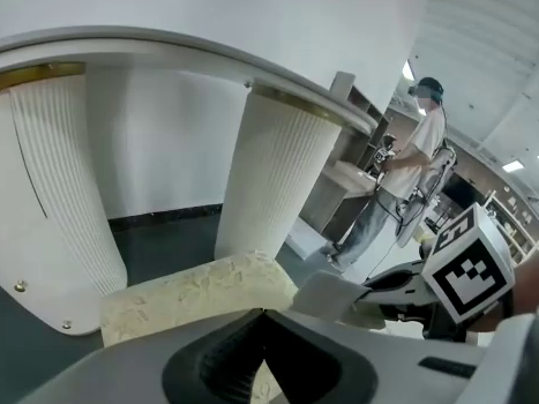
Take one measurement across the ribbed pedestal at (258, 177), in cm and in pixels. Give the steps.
Actual span ≈ 25.2 cm
Opposite edges: (230, 171), (309, 190)
Apparent span = sqrt((309 - 230)^2 + (190 - 171)^2) = 81 px
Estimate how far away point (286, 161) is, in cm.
44.4
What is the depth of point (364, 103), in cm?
101.6
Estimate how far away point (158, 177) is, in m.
0.734
